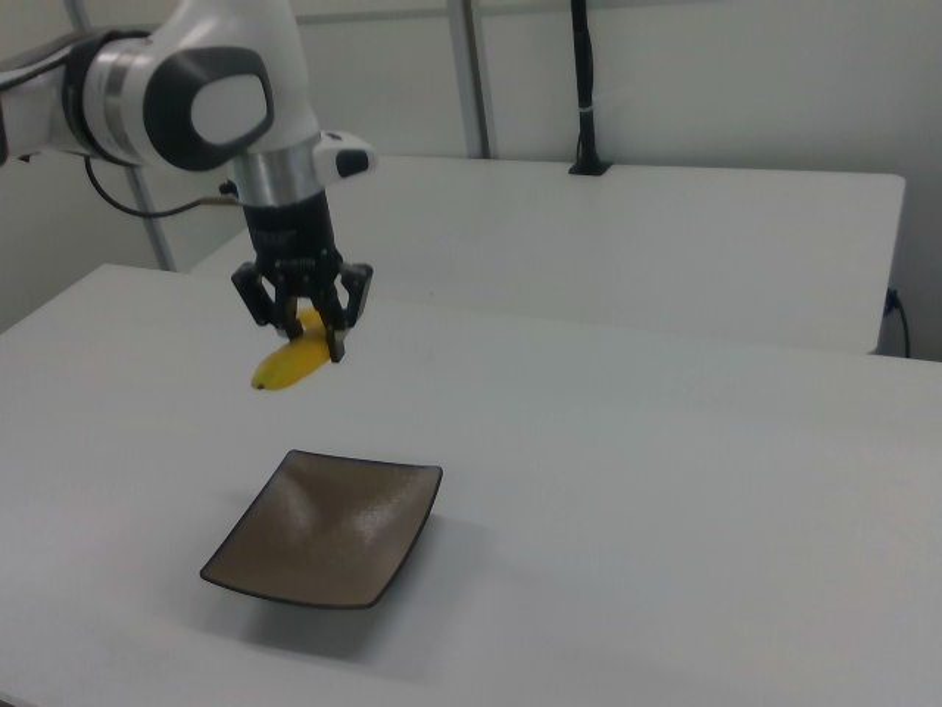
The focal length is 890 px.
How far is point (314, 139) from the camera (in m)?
0.771
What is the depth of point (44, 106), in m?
0.687
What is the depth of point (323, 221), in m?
0.812
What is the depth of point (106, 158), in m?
0.717
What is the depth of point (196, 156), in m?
0.671
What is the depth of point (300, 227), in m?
0.793
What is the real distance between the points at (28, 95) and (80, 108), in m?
0.037
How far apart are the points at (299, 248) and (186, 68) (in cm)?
19.6
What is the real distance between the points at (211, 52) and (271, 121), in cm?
7.7
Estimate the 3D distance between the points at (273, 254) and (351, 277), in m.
0.074
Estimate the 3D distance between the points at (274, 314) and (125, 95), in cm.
27.9
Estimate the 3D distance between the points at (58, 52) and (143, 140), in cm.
13.1
